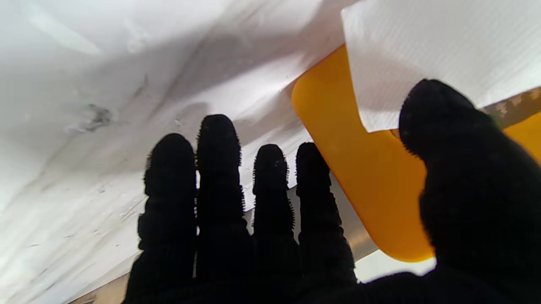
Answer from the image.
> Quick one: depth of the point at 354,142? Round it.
11 cm
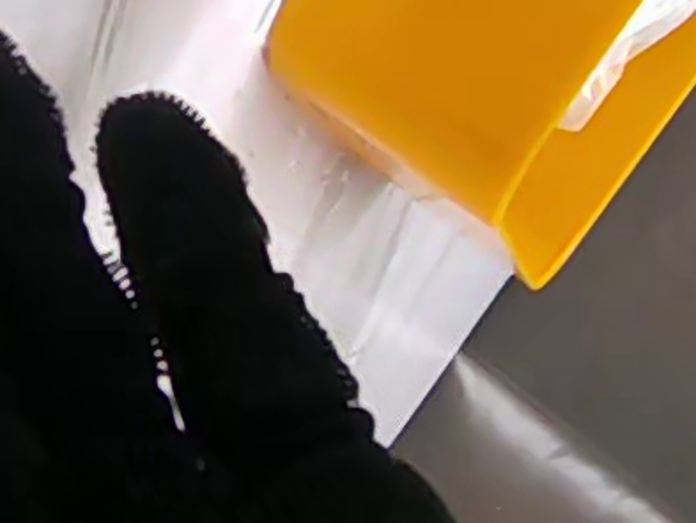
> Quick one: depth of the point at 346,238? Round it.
32 cm
